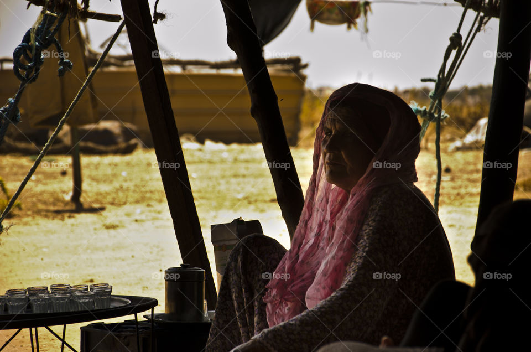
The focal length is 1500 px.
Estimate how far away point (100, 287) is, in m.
4.849
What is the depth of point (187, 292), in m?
5.053
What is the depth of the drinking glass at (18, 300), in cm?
473.4
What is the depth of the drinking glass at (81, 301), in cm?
474.3
